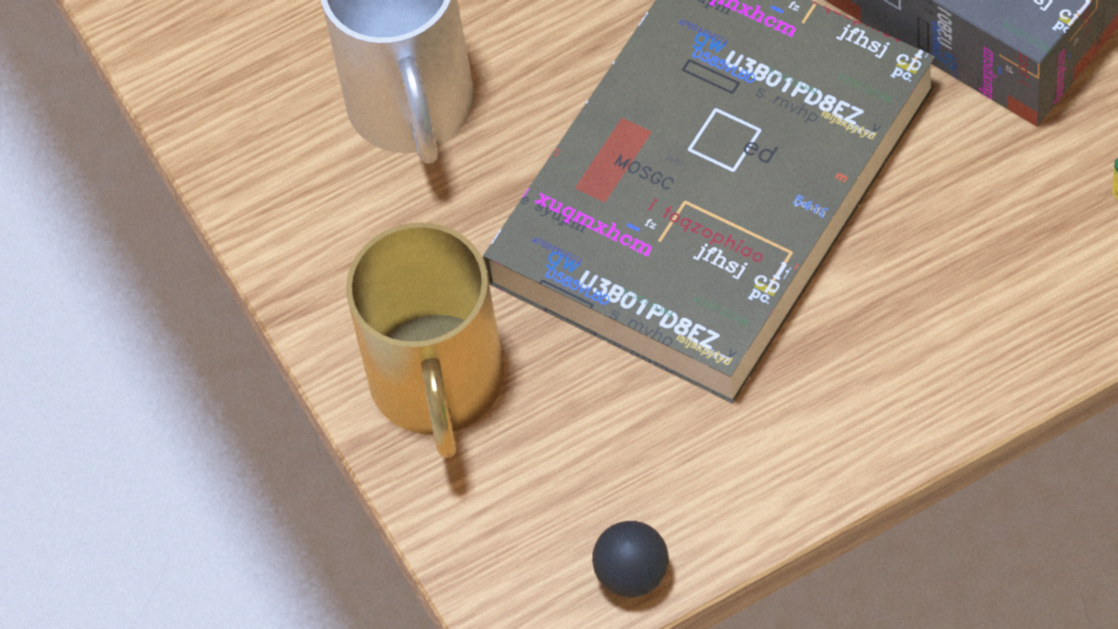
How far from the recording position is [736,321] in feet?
7.38

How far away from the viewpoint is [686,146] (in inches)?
90.73

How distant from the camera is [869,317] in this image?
2282 millimetres

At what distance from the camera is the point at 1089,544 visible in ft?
9.56

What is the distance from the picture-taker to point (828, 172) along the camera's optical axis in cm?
229.0

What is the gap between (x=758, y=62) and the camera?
2.33 meters

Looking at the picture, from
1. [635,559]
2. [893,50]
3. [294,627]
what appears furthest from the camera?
[294,627]

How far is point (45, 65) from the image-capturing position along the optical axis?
10.390ft

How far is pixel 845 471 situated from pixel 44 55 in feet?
3.63

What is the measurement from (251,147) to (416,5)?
4.77 inches

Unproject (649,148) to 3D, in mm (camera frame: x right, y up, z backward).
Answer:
(49, 90, -2306)

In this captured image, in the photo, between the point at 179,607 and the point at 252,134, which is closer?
the point at 252,134

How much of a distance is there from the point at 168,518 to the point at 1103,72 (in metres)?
0.90

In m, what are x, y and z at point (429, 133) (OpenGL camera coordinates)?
(-0.069, 0.097, -2.272)

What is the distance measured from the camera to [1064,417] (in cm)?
225.5

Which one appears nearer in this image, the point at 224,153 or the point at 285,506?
the point at 224,153

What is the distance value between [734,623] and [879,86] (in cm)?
68.4
